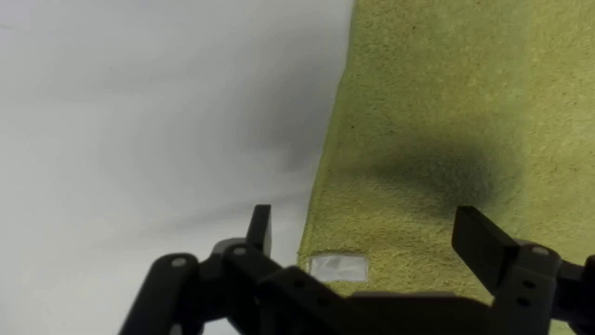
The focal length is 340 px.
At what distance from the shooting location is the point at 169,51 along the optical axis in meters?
0.195

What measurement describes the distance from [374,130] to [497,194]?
79mm

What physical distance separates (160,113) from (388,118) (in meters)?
0.133

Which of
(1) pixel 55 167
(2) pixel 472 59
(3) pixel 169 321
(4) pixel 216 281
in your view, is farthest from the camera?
(1) pixel 55 167

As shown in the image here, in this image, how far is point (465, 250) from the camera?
15.0cm

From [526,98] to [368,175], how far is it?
9.4 centimetres

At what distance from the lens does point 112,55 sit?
0.648 feet

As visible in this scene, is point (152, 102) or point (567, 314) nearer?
point (567, 314)

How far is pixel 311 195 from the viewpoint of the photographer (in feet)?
0.671

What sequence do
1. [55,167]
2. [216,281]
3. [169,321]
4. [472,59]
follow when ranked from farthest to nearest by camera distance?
[55,167] > [472,59] > [216,281] > [169,321]

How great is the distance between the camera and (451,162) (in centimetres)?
19.3

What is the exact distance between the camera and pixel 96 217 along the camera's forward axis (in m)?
0.217

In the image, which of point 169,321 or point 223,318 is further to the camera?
point 223,318

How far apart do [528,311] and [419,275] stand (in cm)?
12.9

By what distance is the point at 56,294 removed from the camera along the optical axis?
9.05 inches

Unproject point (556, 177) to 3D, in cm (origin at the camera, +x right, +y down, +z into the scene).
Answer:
(14.4, 0.5, 19.1)

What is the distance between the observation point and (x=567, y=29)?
177mm

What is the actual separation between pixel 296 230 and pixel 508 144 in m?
0.130

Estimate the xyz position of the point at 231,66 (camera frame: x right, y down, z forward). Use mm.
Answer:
(-39, -59, 194)

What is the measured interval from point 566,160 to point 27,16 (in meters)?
0.316

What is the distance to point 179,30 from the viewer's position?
0.632 feet

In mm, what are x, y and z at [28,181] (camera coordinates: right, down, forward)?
(-171, 8, 216)
